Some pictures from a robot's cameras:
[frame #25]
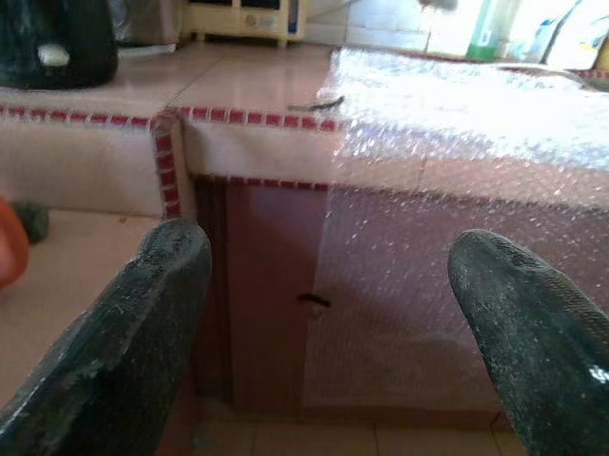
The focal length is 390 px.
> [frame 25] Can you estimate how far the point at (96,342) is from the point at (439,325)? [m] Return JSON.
{"estimate_m": 0.638}
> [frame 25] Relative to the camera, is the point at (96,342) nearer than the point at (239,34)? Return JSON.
{"estimate": true}
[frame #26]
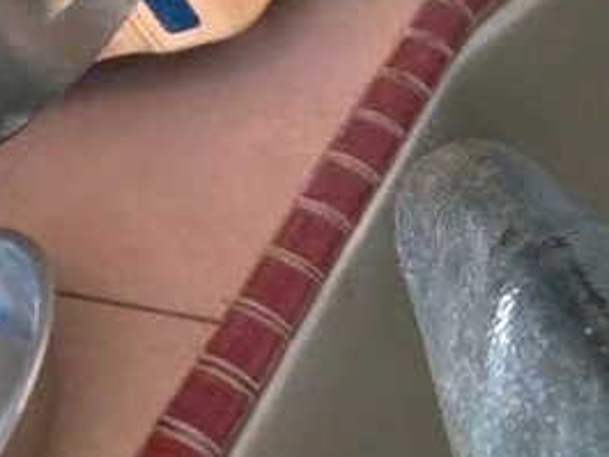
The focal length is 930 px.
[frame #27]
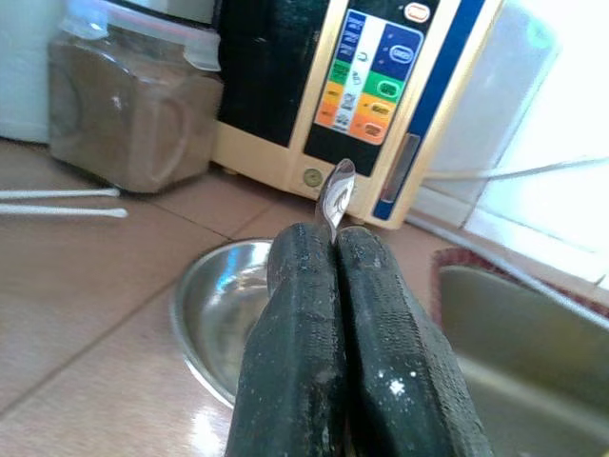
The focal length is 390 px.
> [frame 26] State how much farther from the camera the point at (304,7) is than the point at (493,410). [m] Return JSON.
{"estimate_m": 0.286}
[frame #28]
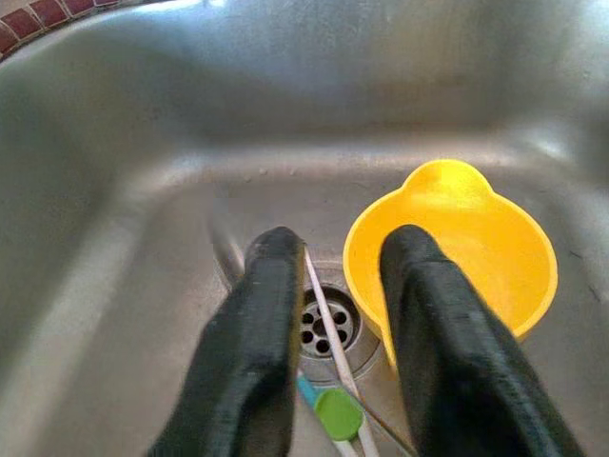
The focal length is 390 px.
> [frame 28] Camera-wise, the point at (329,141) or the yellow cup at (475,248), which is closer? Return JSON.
{"estimate": "yellow cup at (475,248)"}
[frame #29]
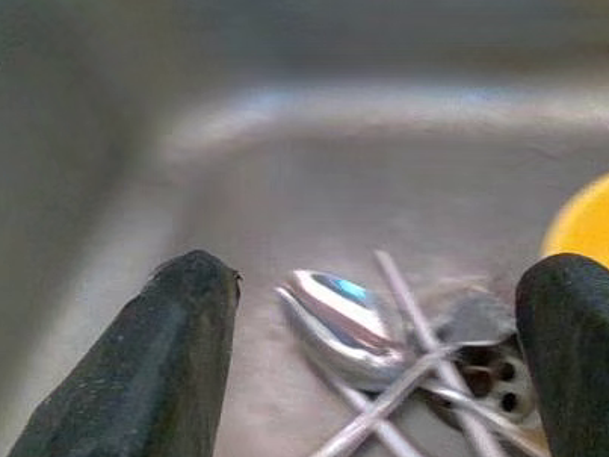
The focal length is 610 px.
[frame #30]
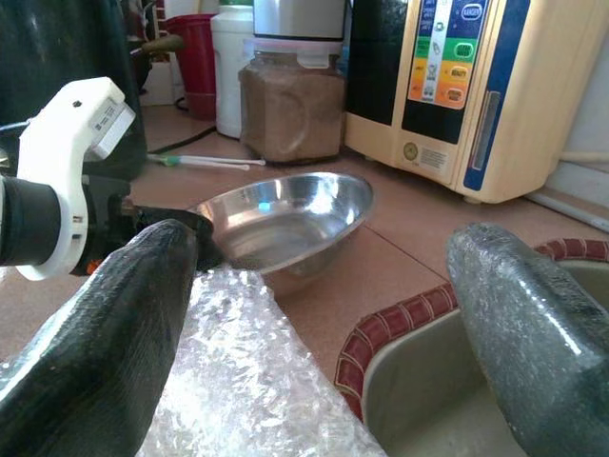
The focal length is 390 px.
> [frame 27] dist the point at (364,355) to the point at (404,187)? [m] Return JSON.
{"estimate_m": 0.336}
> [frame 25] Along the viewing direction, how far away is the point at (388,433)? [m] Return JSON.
{"estimate_m": 0.872}
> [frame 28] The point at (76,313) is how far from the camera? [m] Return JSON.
{"estimate_m": 0.278}
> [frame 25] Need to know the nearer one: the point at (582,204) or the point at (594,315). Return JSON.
{"estimate": "point at (594,315)"}
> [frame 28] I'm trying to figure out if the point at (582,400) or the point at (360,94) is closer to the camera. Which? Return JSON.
{"estimate": "point at (582,400)"}
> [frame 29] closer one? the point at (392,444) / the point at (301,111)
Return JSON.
{"estimate": "point at (392,444)"}
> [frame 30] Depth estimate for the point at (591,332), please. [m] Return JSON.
{"estimate_m": 0.057}
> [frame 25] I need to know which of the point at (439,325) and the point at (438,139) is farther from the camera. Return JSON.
{"estimate": "point at (439,325)"}
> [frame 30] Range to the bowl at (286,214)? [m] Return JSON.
{"estimate_m": 0.338}
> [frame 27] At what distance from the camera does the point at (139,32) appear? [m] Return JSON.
{"estimate_m": 0.281}
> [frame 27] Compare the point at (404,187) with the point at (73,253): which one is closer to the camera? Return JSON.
{"estimate": "point at (73,253)"}
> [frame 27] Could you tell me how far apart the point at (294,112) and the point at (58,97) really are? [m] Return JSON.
{"estimate_m": 0.199}
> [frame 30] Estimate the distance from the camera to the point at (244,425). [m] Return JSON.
{"estimate_m": 0.128}
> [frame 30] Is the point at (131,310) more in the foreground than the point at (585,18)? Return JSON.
{"estimate": true}
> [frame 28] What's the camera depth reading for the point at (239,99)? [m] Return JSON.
{"estimate_m": 0.292}
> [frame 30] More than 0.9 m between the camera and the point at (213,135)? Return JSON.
{"estimate": false}
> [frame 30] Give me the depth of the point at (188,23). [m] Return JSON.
{"estimate_m": 0.628}
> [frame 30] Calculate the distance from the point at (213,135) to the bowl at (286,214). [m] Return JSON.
{"estimate_m": 0.333}
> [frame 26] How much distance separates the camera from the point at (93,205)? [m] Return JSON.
{"estimate_m": 0.345}
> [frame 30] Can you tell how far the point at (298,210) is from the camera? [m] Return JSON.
{"estimate_m": 0.340}
